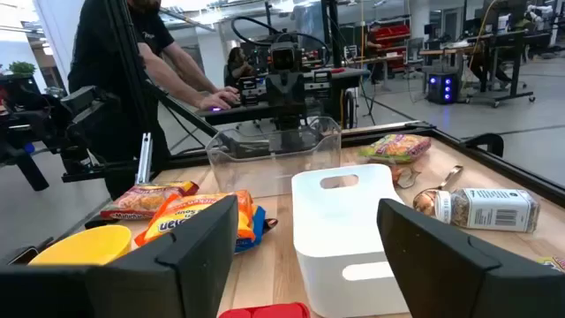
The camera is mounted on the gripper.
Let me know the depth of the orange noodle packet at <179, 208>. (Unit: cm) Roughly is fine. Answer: 40 cm
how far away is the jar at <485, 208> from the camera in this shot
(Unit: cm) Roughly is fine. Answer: 36 cm
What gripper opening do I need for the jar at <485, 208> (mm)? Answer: 52 mm
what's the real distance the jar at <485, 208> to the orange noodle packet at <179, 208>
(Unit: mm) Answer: 403 mm
